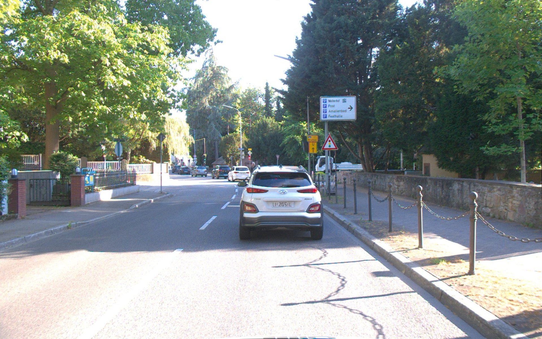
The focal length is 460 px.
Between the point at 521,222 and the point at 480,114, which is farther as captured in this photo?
the point at 480,114

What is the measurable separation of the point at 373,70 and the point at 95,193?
56.3 feet

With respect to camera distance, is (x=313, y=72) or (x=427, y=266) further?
(x=313, y=72)

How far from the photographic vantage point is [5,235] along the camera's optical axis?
34.3 feet

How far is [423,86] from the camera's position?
77.1 feet

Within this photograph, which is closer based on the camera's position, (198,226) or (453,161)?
(198,226)

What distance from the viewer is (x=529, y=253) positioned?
7.12 m

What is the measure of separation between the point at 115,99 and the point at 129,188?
4.66 metres

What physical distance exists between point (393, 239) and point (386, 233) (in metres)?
0.79

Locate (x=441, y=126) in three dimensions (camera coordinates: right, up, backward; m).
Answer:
(7.56, 1.72, -20.79)

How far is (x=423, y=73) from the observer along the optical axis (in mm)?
23298

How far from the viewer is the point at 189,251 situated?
27.4ft

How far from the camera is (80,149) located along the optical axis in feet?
130

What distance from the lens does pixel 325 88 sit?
28.5 metres

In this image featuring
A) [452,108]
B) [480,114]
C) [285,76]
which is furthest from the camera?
[285,76]

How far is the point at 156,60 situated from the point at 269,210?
45.0 ft

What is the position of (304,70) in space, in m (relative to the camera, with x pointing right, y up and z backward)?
(1.88, 5.91, -29.46)

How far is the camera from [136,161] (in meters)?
46.6

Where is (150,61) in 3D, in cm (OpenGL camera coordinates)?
(-564, 452, -2054)

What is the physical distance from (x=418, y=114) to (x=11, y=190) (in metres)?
19.6

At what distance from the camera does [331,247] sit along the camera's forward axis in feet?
29.2

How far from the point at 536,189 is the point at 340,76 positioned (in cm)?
1950

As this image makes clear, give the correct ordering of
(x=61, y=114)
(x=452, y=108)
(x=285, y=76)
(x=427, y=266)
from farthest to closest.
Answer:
(x=285, y=76)
(x=61, y=114)
(x=452, y=108)
(x=427, y=266)
